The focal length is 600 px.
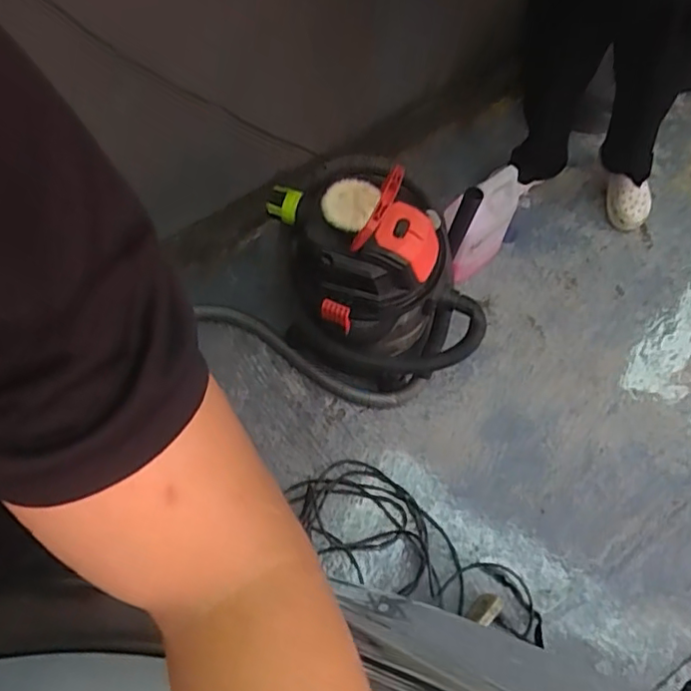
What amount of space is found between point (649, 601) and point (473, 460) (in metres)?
0.458

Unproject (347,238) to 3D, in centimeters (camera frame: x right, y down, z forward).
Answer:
(0.4, -19.0, 107.6)

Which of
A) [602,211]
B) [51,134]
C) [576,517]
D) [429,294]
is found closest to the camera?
[51,134]

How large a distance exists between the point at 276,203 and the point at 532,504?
0.846m

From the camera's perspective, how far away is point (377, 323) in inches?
45.65

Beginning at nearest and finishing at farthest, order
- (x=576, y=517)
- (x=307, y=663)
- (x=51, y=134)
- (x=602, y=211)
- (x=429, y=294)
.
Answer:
(x=51, y=134), (x=307, y=663), (x=429, y=294), (x=576, y=517), (x=602, y=211)

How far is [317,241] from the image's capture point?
1.102m

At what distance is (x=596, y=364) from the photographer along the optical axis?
1.476 m

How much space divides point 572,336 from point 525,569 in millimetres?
579

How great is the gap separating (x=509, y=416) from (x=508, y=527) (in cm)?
25.8

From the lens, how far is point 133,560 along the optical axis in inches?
8.86

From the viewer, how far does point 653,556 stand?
1269 millimetres

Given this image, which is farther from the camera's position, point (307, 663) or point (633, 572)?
point (633, 572)

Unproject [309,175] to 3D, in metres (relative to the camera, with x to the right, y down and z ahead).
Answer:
(-0.071, -0.339, 1.208)

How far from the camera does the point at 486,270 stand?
153.2 centimetres

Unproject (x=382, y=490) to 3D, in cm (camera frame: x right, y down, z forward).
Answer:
(8.1, 31.5, 130.6)

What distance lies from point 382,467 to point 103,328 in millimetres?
1226

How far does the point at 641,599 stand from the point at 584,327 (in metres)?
0.640

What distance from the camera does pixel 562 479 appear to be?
1.341m

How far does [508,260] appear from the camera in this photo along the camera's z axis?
1.552 metres

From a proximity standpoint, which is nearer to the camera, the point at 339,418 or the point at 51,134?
the point at 51,134

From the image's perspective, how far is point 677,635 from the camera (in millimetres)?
1200
